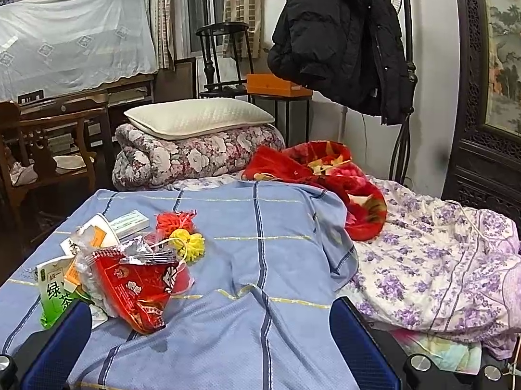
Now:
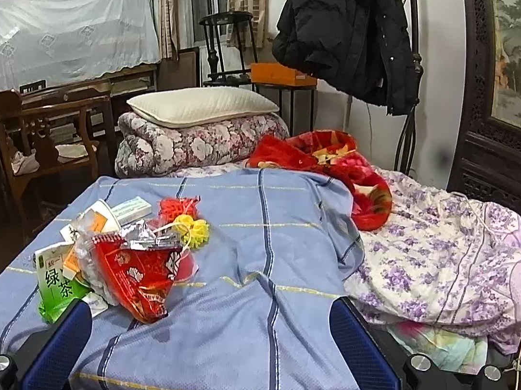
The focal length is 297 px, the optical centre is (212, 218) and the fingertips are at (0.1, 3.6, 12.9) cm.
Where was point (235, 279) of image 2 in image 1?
[229, 292]
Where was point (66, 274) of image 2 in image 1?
[67, 286]
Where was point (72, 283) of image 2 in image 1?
[73, 295]
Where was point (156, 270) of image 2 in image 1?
[153, 283]
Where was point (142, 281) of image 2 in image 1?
[140, 294]
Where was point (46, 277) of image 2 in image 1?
[48, 290]
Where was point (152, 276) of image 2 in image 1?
[150, 289]
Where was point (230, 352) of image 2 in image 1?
[225, 362]
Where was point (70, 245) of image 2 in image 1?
[70, 259]
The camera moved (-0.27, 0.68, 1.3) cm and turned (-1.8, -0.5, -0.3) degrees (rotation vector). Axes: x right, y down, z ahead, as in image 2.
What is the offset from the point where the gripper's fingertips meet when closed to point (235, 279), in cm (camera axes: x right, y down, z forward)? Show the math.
Match in image 1: (229, 292)
Lens distortion: small
Without the rotation = (229, 292) rotated by (1.8, 0.5, 0.3) degrees = (231, 282)
Shift in x = 231 - 235 = -4 px, too small to triangulate
Depth ≈ 35.1 cm
Right of the camera ≈ 2.7 cm
Down from the camera ≈ 7.4 cm
From the fingertips = (right, down, depth) - fingertips = (2.7, 7.4, 35.1) - (0.1, 3.6, 12.9) = (2.6, 3.8, 22.2) cm
Is that point where the fingertips would close? no
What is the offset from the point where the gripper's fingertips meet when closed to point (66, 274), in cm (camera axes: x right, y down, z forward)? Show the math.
Match in image 1: (67, 286)
Lens distortion: too large to triangulate
Depth ≈ 29.9 cm
Right of the camera ≈ -16.3 cm
Down from the camera ≈ 6.2 cm
From the fingertips = (right, down, depth) - fingertips = (-16.3, 6.2, 29.9) - (0.1, 3.6, 12.9) = (-16.4, 2.6, 17.0) cm
Is that point where the fingertips would close? no
